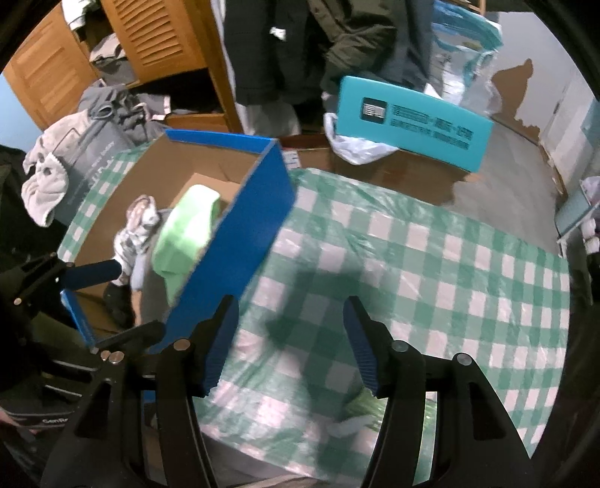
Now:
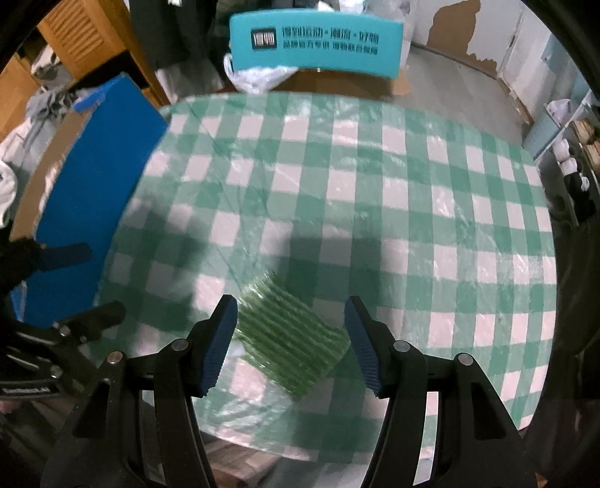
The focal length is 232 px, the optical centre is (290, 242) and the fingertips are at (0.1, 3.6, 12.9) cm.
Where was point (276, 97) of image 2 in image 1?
[403, 201]
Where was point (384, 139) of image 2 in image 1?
[477, 256]
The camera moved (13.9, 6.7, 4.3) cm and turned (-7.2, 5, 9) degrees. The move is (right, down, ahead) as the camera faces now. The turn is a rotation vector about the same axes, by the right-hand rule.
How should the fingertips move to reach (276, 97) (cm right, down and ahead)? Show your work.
Same point in image 1: (403, 201)
Lens distortion: too large to triangulate
Estimated depth ≈ 25.7 cm
Right of the camera ≈ -1.8 cm
Down from the camera ≈ -18.8 cm
Offset = (right, down, depth) - fingertips = (-1.8, -18.8, 25.7) - (0.1, 3.6, 12.9) = (-1.9, -22.4, 12.8) cm
If I closed now, would that point be between the fingertips? no
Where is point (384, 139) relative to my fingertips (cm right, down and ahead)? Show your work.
Same point in image 1: (477, 256)
Lens distortion: too large to triangulate
Estimated depth ≈ 23.7 cm
Right of the camera ≈ 11.1 cm
Down from the camera ≈ -12.1 cm
Offset = (right, down, depth) - fingertips = (11.1, -12.1, 23.7) - (0.1, 3.6, 12.9) = (11.0, -15.7, 10.8) cm
If I closed now, would that point be between the fingertips? no
